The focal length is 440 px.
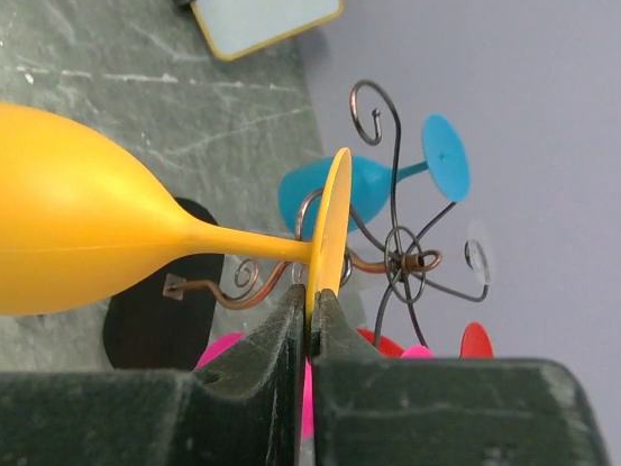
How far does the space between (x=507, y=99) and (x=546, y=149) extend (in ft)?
0.284

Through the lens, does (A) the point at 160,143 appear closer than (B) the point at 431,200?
Yes

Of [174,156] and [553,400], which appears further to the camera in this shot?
[174,156]

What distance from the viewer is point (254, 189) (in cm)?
65.6

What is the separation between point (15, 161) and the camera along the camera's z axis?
5.57 inches

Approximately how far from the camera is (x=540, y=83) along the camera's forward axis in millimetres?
558

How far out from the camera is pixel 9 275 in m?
0.142

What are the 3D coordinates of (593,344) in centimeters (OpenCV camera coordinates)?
(38.0, 14.9, 56.9)

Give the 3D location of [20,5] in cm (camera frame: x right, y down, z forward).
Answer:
(-29.1, -22.9, 45.8)

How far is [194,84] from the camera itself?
60.4 centimetres

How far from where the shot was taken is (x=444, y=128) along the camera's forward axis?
1.206ft

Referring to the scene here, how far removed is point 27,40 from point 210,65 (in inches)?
9.05

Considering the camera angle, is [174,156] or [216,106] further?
[216,106]

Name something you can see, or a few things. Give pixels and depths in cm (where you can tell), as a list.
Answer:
- rack (405, 257): 31.2 cm
- orange wine glass (52, 212)

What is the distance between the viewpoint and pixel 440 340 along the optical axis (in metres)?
0.720

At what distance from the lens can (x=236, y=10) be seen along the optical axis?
610mm

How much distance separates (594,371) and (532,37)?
45.0cm

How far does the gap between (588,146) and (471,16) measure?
236 mm
